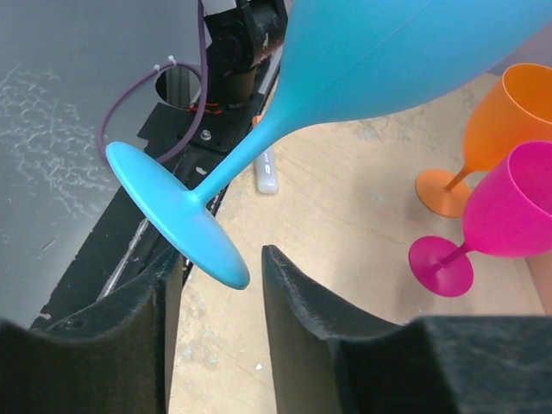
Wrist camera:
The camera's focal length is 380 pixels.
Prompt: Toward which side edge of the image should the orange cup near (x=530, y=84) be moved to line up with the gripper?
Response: Left

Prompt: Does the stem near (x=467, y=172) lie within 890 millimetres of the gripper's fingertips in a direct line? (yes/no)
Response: Yes

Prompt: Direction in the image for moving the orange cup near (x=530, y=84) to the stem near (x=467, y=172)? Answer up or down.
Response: Down

